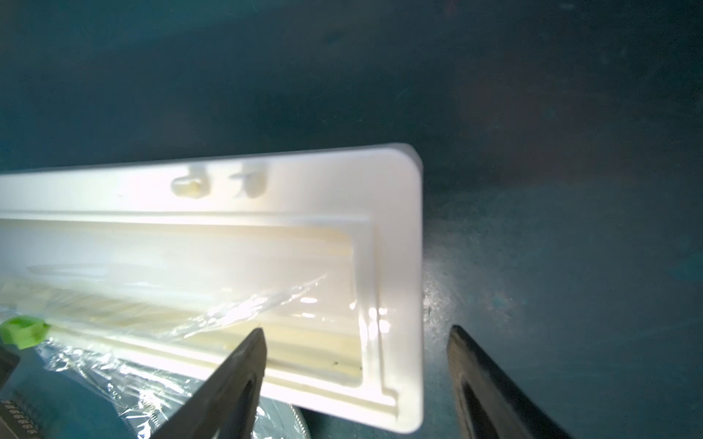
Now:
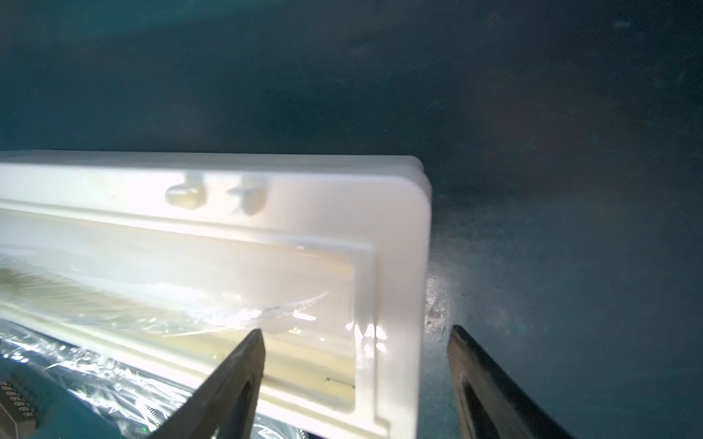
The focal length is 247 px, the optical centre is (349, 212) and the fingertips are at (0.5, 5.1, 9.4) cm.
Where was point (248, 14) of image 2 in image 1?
[231, 22]
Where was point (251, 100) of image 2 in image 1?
[236, 101]
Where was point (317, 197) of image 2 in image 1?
[314, 175]
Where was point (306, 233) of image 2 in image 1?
[306, 211]
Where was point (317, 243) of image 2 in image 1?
[317, 220]
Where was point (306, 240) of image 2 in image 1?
[307, 219]
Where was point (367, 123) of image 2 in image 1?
[343, 115]
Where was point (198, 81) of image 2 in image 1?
[187, 88]
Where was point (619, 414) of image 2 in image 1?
[600, 380]
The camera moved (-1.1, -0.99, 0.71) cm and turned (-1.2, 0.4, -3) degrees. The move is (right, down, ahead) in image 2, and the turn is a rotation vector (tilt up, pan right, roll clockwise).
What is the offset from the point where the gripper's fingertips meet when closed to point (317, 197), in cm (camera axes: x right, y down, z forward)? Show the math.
Same point in image 1: (314, 175)
Lens distortion: small
With the camera's turn undone = (314, 175) rotated by (1.2, -0.4, 3) degrees = (314, 168)
Disparity in y = 168 - 197 = -29 px
Pixels from centre = 168 - 212 = -44 px
Depth = (focal length × move down - pixels from centre × move ahead) / disparity = (247 × (-0.99) - (-44) × 0.71) / (-29) = (-244.53 - (-31.24)) / (-29) = -213.29 / (-29) = 7.4 cm
Right of the camera = (x - centre x) × depth / focal length = (317 - 349) × 7.4 / 247 = -1.0 cm
Down from the camera = (y - centre y) × depth / focal length = (197 - 212) × 7.4 / 247 = -0.4 cm
Offset = (right, down, depth) - fingertips = (-1.0, -0.4, 7.4) - (0.5, 5.1, 9.4) = (-1.5, -5.5, -2.0) cm
If I closed now, would that point be between the fingertips? no
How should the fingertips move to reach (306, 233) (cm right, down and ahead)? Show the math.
Same point in image 1: (306, 211)
Lens distortion: small
With the camera's turn undone = (306, 211) rotated by (1.2, -0.4, 3) degrees = (304, 204)
Disparity in y = 204 - 233 = -29 px
Pixels from centre = 204 - 212 = -8 px
Depth = (focal length × move down - pixels from centre × move ahead) / disparity = (247 × (-0.99) - (-8) × 0.71) / (-29) = (-244.53 - (-5.68)) / (-29) = -238.85 / (-29) = 8.2 cm
Right of the camera = (x - centre x) × depth / focal length = (306 - 349) × 8.2 / 247 = -1.4 cm
Down from the camera = (y - centre y) × depth / focal length = (233 - 212) × 8.2 / 247 = 0.7 cm
Offset = (right, down, depth) - fingertips = (-1.4, 0.7, 8.2) - (0.5, 5.1, 9.4) = (-1.9, -4.4, -1.2) cm
If I closed now, would that point be between the fingertips? no
